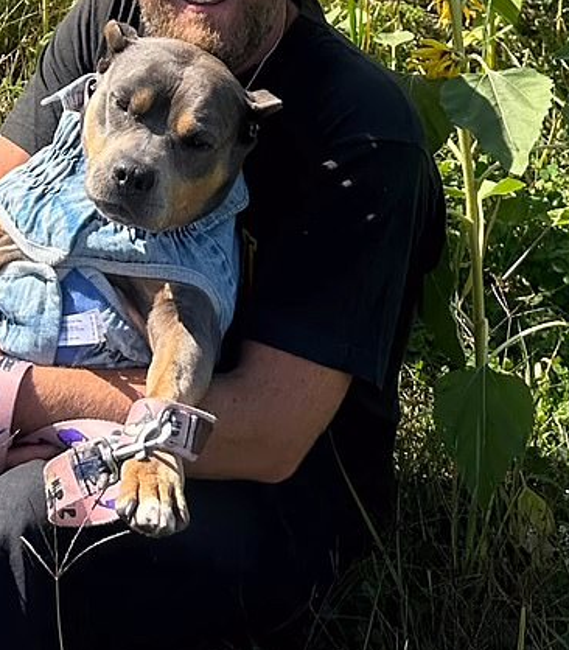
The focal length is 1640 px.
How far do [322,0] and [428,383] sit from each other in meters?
1.17

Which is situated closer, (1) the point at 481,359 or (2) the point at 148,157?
(2) the point at 148,157

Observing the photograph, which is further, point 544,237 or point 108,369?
point 544,237

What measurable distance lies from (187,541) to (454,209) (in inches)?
63.1

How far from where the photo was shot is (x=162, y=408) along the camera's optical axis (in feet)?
8.37

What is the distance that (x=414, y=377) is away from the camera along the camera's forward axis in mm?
3817

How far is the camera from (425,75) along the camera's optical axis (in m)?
3.42

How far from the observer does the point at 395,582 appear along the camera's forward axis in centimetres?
322

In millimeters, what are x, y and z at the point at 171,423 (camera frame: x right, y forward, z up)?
(-174, 2528, -153)

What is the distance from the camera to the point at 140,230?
2753mm

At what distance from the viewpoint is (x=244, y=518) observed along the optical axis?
9.06 feet

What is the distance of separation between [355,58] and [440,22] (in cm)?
156

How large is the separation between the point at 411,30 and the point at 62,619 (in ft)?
8.66

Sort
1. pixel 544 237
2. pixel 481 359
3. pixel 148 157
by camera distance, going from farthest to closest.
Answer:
pixel 544 237 > pixel 481 359 > pixel 148 157

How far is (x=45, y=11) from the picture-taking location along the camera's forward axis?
4453mm

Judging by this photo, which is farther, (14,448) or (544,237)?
(544,237)

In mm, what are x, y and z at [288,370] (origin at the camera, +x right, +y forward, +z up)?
(6, 2749, -77)

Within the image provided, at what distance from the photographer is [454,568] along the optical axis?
10.7 ft

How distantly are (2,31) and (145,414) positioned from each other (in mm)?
2339

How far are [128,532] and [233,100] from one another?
0.74m

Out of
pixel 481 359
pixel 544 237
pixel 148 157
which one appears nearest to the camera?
pixel 148 157

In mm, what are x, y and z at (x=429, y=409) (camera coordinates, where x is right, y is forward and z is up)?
(325, 3692, -190)

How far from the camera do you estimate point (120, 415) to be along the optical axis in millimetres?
2750
